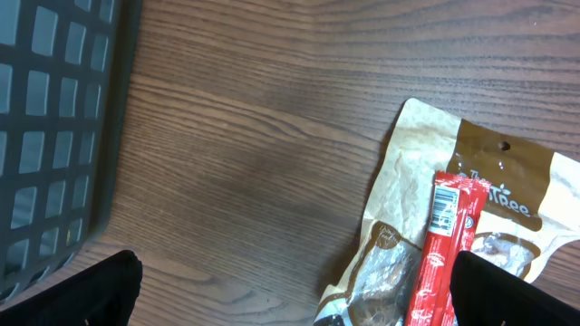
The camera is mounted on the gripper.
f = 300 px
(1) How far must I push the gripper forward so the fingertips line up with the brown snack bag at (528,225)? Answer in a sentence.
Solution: Moving straight along its axis, the tool tip reaches the level of the brown snack bag at (528,225) after 3.7 inches.
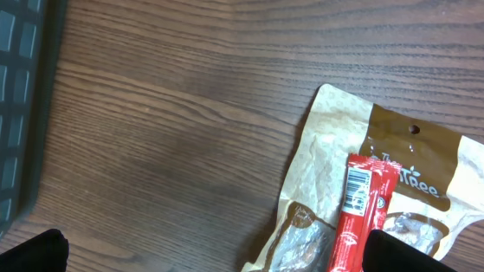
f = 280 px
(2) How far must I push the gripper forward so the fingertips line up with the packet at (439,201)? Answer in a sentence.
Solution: Moving straight along its axis, the tool tip reaches the level of the packet at (439,201) after 3.8 inches.
